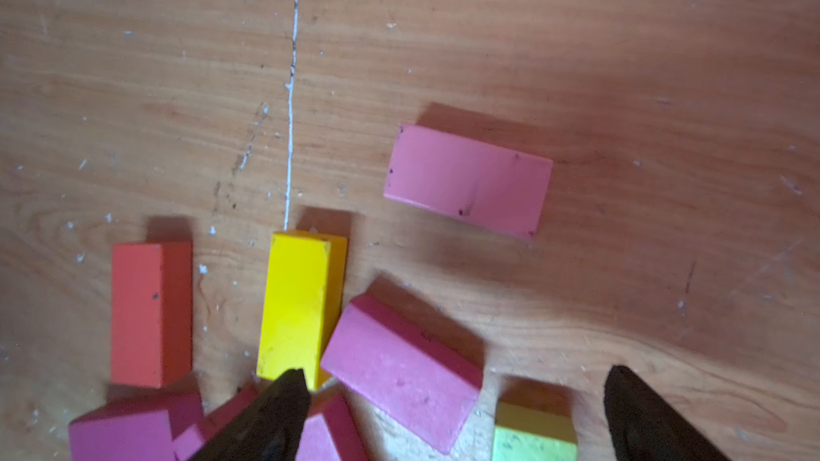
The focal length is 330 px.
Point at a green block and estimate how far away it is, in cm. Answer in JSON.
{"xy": [532, 450], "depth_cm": 11.8}
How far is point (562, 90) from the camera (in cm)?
13.5
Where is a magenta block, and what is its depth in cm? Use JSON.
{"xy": [400, 370], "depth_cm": 12.6}
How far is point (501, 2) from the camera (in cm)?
14.1
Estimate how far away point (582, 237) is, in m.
0.131
